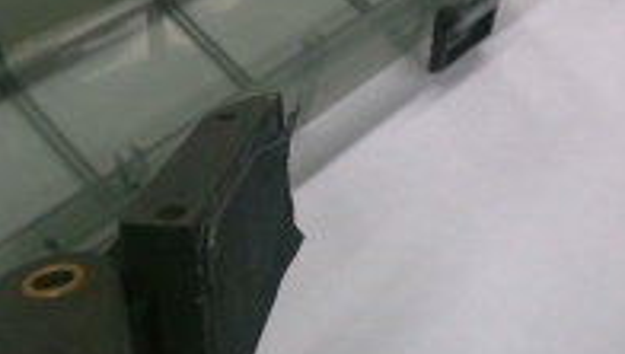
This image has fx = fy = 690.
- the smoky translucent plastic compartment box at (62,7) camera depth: 19.3 cm
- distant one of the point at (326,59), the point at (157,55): the point at (157,55)
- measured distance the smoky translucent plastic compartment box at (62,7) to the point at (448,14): 10.4 cm
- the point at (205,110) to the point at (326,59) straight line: 4.3 cm
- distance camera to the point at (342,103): 20.3 cm
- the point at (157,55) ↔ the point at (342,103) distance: 5.3 cm
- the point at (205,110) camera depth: 19.4 cm
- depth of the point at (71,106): 19.0 cm
